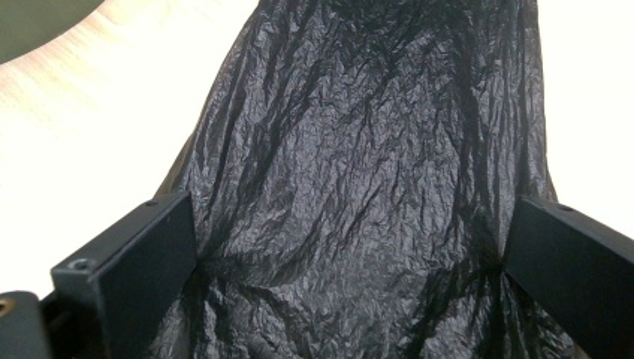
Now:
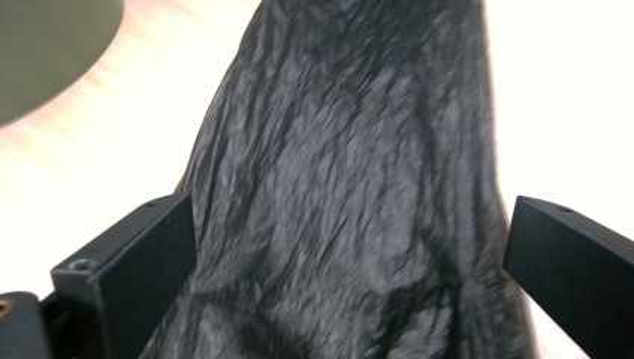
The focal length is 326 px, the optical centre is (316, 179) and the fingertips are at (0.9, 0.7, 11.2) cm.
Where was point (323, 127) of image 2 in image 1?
[351, 89]
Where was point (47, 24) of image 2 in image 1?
out of view
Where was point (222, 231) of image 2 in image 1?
[234, 196]
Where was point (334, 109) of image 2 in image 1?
[364, 71]
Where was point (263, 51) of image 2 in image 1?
[287, 5]
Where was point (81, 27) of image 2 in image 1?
out of view
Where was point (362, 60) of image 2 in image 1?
[397, 21]
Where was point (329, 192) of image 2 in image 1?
[358, 158]
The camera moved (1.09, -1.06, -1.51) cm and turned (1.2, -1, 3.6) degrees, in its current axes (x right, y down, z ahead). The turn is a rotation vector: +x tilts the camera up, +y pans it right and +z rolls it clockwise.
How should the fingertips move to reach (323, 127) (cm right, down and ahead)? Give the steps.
Match in image 1: (351, 89)
Lens distortion: small
With the camera's turn undone = (351, 89) rotated by (-1.2, 1, -3.6) degrees = (351, 94)
Disparity in y = 94 - 127 = -33 px
Pixels from centre = 94 - 179 = -85 px
Depth = (focal length * move down - pixels from centre * move ahead) / disparity = (326 * (-1.06) - (-85) * (-1.51)) / (-33) = (-345.56 - 128.35) / (-33) = -473.91 / (-33) = 14.4 cm
Right of the camera = (x - centre x) * depth / focal length = (323 - 316) * 14.4 / 326 = 0.3 cm
Down from the camera = (y - centre y) * depth / focal length = (127 - 179) * 14.4 / 326 = -2.3 cm
From the fingertips = (right, down, depth) - fingertips = (0.3, -2.3, 14.4) - (0.9, 0.7, 11.2) = (-0.6, -3.0, 3.2) cm
Would closing now pinch that exact spot? no
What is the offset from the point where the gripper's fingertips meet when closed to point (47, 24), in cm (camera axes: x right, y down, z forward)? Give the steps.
Match in image 1: out of view, so can't triangulate
Depth ~ 14.4 cm
Right of the camera = (x - centre x) * depth / focal length = (47 - 316) * 14.4 / 326 = -11.9 cm
Down from the camera = (y - centre y) * depth / focal length = (24 - 179) * 14.4 / 326 = -6.8 cm
From the fingertips = (right, down, depth) - fingertips = (-11.9, -6.8, 14.4) - (0.9, 0.7, 11.2) = (-12.8, -7.5, 3.2) cm
Would closing now pinch that exact spot? no
